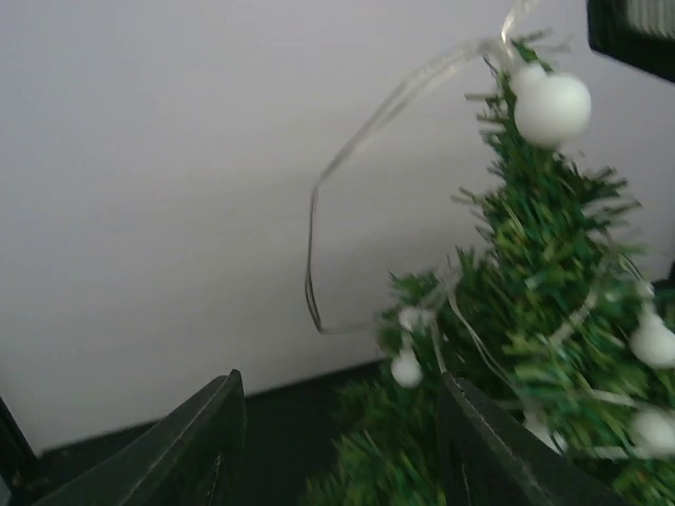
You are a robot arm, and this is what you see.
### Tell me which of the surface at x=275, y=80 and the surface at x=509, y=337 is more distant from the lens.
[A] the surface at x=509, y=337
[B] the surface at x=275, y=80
[B] the surface at x=275, y=80

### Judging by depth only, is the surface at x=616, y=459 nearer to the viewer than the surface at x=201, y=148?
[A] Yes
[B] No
[A] Yes

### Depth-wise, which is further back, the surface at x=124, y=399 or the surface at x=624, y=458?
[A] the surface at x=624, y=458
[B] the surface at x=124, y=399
[B] the surface at x=124, y=399

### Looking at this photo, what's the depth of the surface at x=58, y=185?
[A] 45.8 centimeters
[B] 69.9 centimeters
[A] 45.8 centimeters

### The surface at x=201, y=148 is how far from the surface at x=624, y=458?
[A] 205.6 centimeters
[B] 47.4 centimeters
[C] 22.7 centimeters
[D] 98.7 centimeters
[B] 47.4 centimeters

